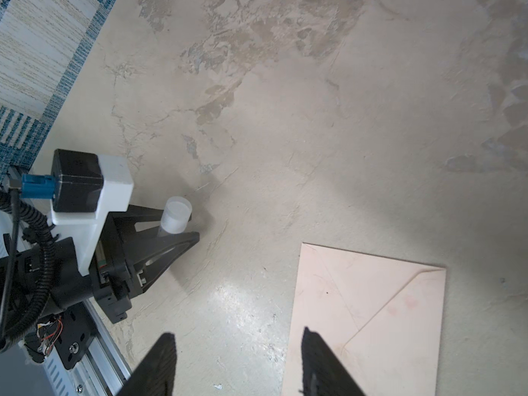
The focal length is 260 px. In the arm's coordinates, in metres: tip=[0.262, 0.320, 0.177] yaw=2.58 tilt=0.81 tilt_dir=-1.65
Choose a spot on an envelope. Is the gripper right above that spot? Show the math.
Envelope: pixel (366, 299)
Where the gripper would land: (314, 300)
Gap right in the picture: about 0.043 m
Gap up in the picture: about 0.002 m
Picture right, in the arm's axes = (cos(yaw), sin(yaw)) = (cos(2.58), sin(2.58)) = (-0.846, 0.533)
Picture up, in the arm's axes = (-sin(yaw), cos(yaw)) = (-0.533, -0.846)
Move = gap right * picture right + gap up * picture up = 0.043 * (-0.846, 0.533) + 0.002 * (-0.533, -0.846) = (-0.037, 0.021) m
Target = tip + move = (0.262, 0.320) + (-0.037, 0.021) = (0.225, 0.341) m
Distance to move = sqrt((-0.037)^2 + 0.021^2) = 0.043 m
Lined up (within 0.02 m)? 0.043 >= 0.02, so no
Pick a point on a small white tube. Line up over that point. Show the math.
Small white tube: pixel (176, 212)
Where the gripper would land: (314, 300)
Gap right in the picture: about -0.115 m
Gap up in the picture: about 0.078 m
Picture right, in the arm's axes = (cos(yaw), sin(yaw)) = (cos(2.58), sin(2.58)) = (-0.846, 0.533)
Picture up, in the arm's axes = (-sin(yaw), cos(yaw)) = (-0.533, -0.846)
Move = gap right * picture right + gap up * picture up = -0.115 * (-0.846, 0.533) + 0.078 * (-0.533, -0.846) = (0.056, -0.127) m
Target = tip + move = (0.262, 0.320) + (0.056, -0.127) = (0.318, 0.193) m
Distance to move = sqrt(0.056^2 + (-0.127)^2) = 0.139 m
Lined up before the move (within 0.02 m)? 0.139 >= 0.02, so no
